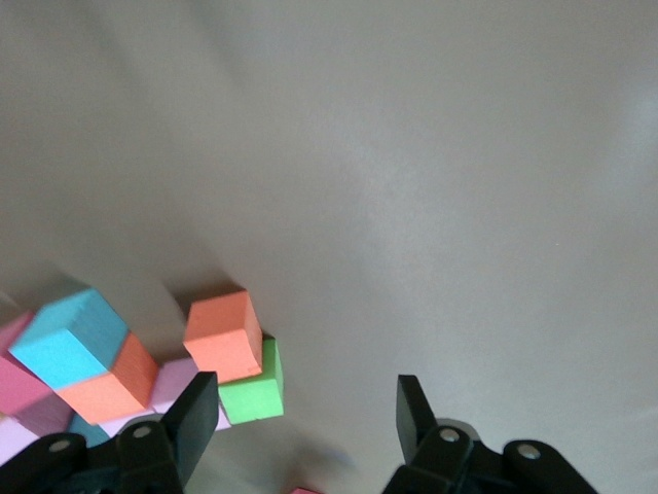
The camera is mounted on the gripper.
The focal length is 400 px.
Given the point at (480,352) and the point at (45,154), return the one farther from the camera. The point at (480,352)
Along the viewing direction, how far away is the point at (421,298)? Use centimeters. 45.4 cm
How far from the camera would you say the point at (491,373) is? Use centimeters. 53.7 cm
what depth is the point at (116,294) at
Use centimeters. 40.2 cm
